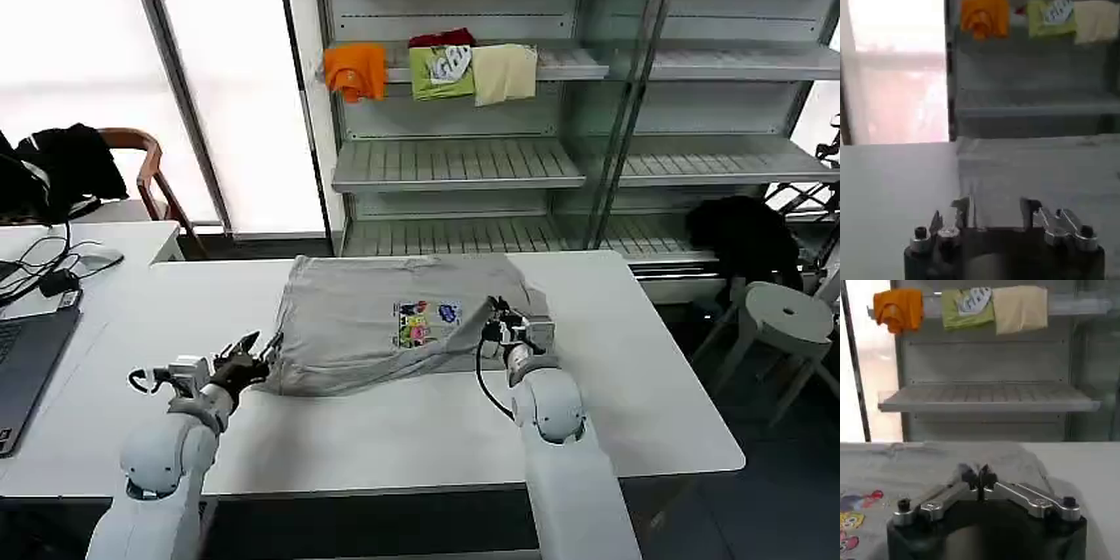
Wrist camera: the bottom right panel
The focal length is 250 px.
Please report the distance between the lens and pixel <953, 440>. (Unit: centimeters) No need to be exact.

144 cm

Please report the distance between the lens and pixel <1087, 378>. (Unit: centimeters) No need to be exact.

122 cm

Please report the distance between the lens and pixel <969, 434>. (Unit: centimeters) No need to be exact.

143 cm

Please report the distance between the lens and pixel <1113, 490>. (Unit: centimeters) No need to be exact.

35 cm

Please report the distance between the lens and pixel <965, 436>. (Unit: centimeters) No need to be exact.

144 cm

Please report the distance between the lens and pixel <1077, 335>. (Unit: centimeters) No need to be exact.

126 cm

